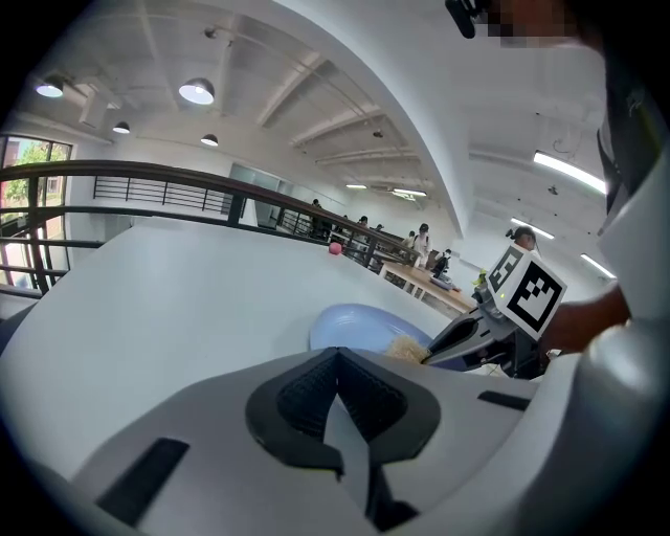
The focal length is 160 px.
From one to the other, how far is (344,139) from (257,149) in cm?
293.4

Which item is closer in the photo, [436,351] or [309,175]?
[436,351]

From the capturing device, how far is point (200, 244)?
39.1 centimetres

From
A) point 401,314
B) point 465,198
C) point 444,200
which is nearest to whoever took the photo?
point 401,314

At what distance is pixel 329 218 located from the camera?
43.50 inches

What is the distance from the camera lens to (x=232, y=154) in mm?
3891

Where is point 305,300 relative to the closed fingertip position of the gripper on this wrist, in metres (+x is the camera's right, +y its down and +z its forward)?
(-0.072, 0.015, 0.227)

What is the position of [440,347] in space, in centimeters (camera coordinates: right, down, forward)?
(15.2, 11.2, 19.1)

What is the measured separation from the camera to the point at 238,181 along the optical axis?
682 millimetres

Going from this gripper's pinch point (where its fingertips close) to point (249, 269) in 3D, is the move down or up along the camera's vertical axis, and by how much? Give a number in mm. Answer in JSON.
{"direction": "up", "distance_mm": 54}

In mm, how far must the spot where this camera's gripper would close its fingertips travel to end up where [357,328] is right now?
191

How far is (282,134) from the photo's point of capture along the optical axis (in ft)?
14.559

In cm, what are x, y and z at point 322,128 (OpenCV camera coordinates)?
(-32.7, -391.4, 351.1)

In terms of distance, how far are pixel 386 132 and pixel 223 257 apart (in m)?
4.140

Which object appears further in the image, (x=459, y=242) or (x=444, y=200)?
(x=459, y=242)

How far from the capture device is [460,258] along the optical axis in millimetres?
4151

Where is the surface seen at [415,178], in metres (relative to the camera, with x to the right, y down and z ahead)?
(2.504, -2.856, 4.243)

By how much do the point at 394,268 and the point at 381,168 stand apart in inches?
183.52

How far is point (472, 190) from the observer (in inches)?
123.23

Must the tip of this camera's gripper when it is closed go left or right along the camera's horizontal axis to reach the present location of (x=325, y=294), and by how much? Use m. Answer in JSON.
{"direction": "left", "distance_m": 0.033}

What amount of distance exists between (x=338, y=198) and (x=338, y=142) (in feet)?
7.057

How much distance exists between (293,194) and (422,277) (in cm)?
592.6

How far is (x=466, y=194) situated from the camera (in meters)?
2.832

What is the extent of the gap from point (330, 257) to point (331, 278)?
31.4 cm

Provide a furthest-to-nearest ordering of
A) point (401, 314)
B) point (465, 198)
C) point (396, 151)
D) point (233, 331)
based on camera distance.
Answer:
point (396, 151)
point (465, 198)
point (401, 314)
point (233, 331)

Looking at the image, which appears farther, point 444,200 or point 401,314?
point 444,200

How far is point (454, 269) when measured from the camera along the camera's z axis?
427.6 centimetres
